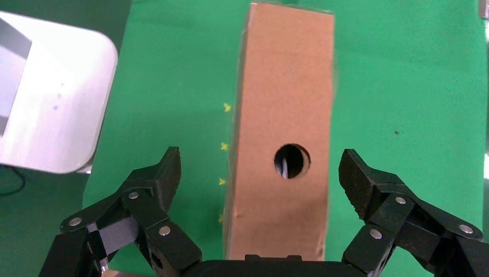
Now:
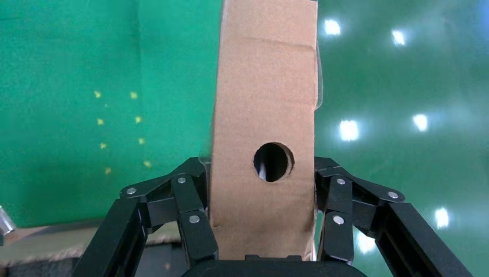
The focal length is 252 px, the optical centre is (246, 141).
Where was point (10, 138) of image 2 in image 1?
[118, 153]
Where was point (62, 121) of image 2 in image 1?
[176, 141]
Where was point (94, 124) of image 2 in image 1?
[213, 152]
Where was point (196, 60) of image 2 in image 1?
[369, 76]
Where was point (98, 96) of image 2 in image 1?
[226, 112]
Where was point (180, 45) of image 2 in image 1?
[348, 51]
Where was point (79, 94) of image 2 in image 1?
[202, 107]
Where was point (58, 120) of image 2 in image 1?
[172, 139]
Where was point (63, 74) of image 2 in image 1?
[188, 78]
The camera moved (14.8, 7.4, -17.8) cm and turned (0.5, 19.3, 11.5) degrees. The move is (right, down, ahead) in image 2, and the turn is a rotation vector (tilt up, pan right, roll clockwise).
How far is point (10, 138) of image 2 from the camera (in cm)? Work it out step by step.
Match in image 1: (118, 153)
Lens distortion: small
Corrected for the turn = (118, 153) rotated by (-0.5, -19.3, -11.5) degrees = (-9, 202)
Parallax in y = 202 - 138 = 64 px
Pixels from centre = 202 - 141 = 61 px
Depth = (focal length × move down - pixels from centre × move ahead) / parallax = (252 × 7.4 - 61 × (-17.8)) / 64 = (1864.8 - (-1085.8)) / 64 = 2950.6 / 64 = 46.1 cm
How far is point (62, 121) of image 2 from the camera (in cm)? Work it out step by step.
Match in image 1: (176, 141)
Lens distortion: small
Corrected for the turn = (176, 141) rotated by (-0.5, -19.3, -11.5) degrees = (73, 169)
Parallax in y = 169 - 121 = 48 px
Pixels from centre = 169 - 141 = 28 px
Depth = (focal length × move down - pixels from centre × move ahead) / parallax = (252 × 7.4 - 28 × (-17.8)) / 48 = (1864.8 - (-498.4)) / 48 = 2363.2 / 48 = 49.2 cm
